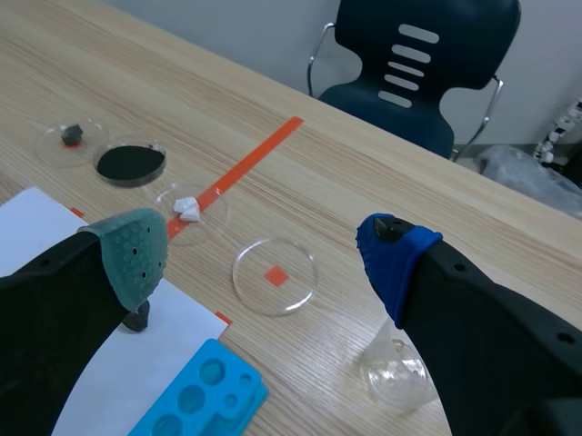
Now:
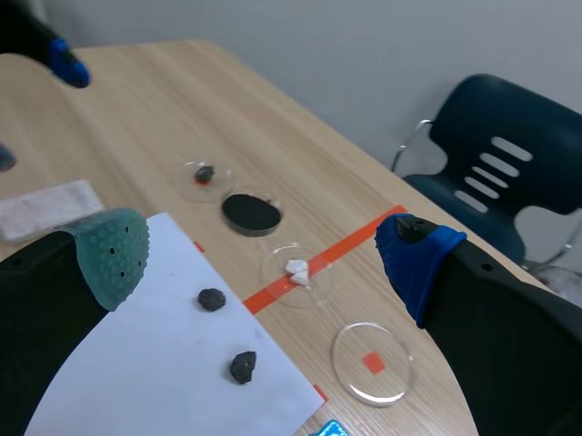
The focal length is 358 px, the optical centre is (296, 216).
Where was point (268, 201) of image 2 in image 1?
[150, 146]
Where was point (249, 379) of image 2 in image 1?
[145, 325]
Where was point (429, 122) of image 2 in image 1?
[332, 25]
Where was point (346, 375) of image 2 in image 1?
[248, 295]
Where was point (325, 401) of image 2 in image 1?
[228, 325]
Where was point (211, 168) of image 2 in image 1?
[78, 127]
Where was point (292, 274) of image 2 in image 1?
[180, 213]
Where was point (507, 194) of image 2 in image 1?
[426, 83]
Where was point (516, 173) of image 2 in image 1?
[428, 58]
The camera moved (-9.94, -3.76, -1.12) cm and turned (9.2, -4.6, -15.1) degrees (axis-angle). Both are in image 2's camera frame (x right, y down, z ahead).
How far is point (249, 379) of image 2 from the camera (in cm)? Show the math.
Match in image 1: (145, 325)
Lens distortion: small
Without the rotation = (145, 325) rotated by (-9.2, 4.6, 15.1) degrees = (140, 344)
Shift in x = 140 - 249 = -109 px
Pixels from centre = 140 - 296 = -156 px
Depth = (focal length × move right - pixels from centre × move ahead) / shift = (358 × (-9.94) - (-156) × (-1.12)) / (-109) = (-3558.52 - 174.72) / (-109) = -3733.24 / (-109) = 34.2 cm
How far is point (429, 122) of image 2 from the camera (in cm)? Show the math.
Match in image 1: (332, 25)
Lens distortion: small
Without the rotation = (332, 25) rotated by (-9.2, 4.6, 15.1) degrees = (397, 109)
Shift in x = 397 - 429 = -32 px
Pixels from centre = 397 - 296 = 101 px
Depth = (focal length × move right - pixels from centre × move ahead) / shift = (358 × (-9.94) - 101 × (-1.12)) / (-32) = (-3558.52 - (-113.12)) / (-32) = -3445.4 / (-32) = 107.7 cm
